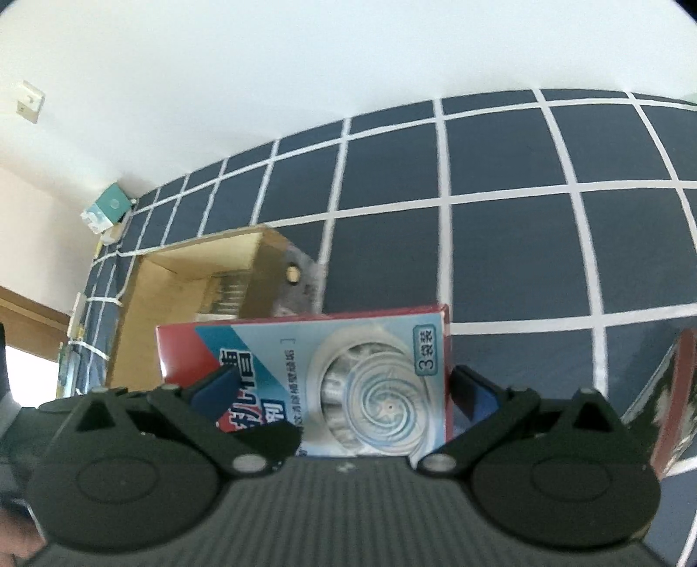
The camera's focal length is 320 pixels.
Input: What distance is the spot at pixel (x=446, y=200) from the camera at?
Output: 35.4 centimetres
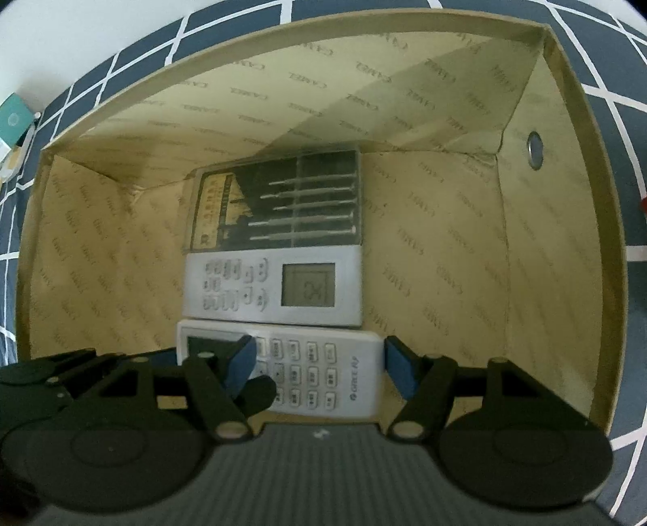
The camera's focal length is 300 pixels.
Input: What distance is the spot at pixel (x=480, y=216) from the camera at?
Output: 16.5 centimetres
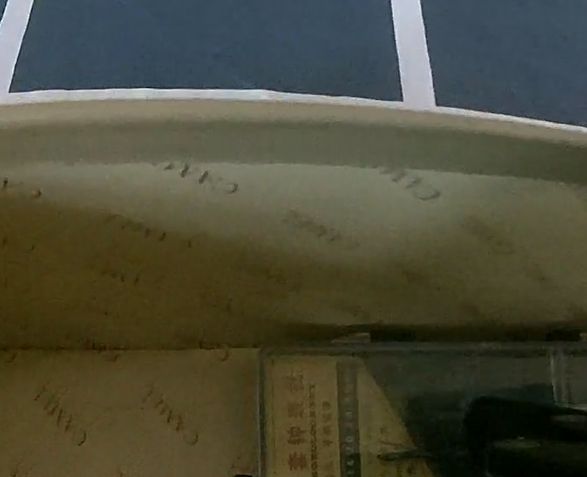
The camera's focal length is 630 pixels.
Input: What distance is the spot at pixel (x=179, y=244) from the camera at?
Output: 11.5 centimetres
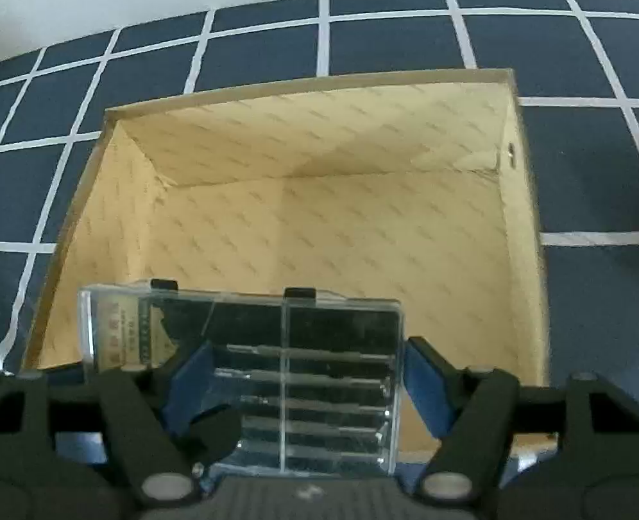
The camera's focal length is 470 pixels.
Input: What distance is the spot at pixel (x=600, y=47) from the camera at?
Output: 42.3 centimetres
